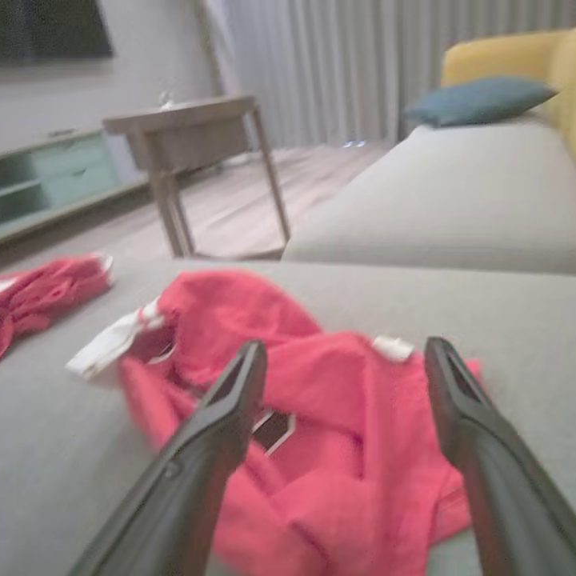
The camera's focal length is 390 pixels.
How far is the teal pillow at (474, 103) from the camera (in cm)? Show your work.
True size ≈ 53.5 cm
Edge pixels: (412, 118), (547, 86)
Apparent size = √((547 − 412)² + (118 − 86)²) = 139 px
Distance = focal length × true size ÷ apparent size = 390 × 53.5 ÷ 139 = 150.1 cm
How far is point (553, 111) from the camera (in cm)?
161.4
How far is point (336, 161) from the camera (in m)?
3.190
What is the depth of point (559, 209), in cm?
66.2
